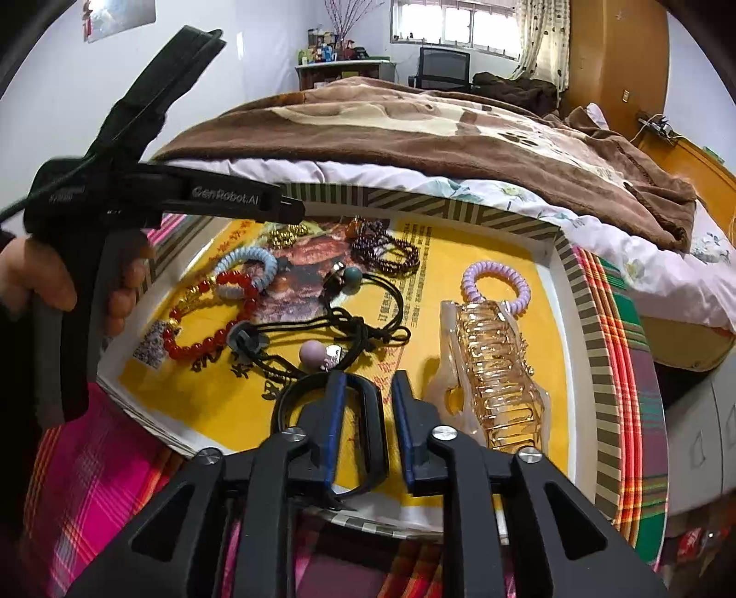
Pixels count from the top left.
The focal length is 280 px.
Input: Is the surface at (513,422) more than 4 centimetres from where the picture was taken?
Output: Yes
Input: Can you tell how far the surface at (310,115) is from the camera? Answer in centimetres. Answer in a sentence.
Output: The estimated depth of the surface at (310,115) from the camera is 64.6 centimetres.
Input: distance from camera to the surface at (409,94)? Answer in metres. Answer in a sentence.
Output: The surface at (409,94) has a depth from the camera of 0.962 metres.
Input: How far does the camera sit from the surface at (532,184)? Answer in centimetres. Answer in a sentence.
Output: From the viewpoint of this photo, the surface at (532,184) is 44.8 centimetres away.
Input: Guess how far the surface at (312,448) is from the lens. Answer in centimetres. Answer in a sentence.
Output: The surface at (312,448) appears at a camera distance of 7.7 centimetres.
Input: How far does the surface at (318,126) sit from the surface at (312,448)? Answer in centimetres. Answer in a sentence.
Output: A string stretched from the surface at (312,448) to the surface at (318,126) would measure 75.3 centimetres.
